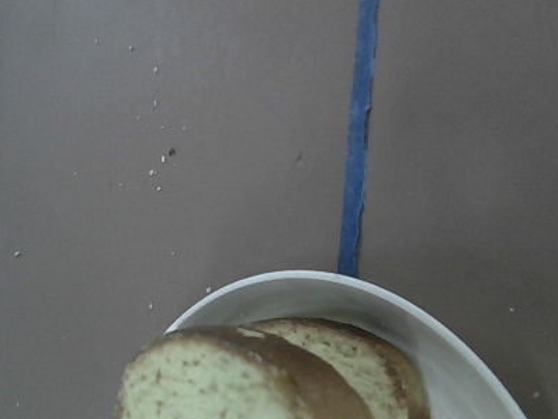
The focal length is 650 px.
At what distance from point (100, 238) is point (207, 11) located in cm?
13.5

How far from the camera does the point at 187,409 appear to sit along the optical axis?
16.0cm

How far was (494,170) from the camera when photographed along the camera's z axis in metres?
0.235

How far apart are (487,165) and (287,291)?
86mm

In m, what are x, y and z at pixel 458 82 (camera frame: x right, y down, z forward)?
(0.068, -0.048, 0.250)

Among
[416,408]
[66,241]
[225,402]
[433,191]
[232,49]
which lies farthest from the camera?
[66,241]

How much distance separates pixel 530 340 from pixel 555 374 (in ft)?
0.043

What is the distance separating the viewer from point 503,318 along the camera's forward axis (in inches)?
8.76

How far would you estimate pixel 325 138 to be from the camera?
28.1 centimetres

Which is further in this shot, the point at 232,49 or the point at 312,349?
the point at 232,49

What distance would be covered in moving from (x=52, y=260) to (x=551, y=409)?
0.286 meters

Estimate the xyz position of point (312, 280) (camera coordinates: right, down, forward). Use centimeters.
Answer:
(1.2, 2.6, 23.5)

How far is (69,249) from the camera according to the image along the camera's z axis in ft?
1.232

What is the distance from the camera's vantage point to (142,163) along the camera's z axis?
35.0 cm

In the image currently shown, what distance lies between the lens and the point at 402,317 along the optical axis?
0.727 feet

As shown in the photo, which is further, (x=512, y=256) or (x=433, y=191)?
(x=433, y=191)

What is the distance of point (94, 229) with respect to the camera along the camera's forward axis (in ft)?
1.198

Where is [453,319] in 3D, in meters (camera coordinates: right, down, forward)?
(0.063, 0.040, 0.233)

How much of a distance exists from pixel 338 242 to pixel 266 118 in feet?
0.238

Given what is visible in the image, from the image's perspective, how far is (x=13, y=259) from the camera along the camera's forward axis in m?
0.409

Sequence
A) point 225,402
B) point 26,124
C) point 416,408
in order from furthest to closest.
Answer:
point 26,124
point 416,408
point 225,402

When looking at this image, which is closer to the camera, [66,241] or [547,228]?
[547,228]

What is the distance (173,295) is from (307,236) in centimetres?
8.2
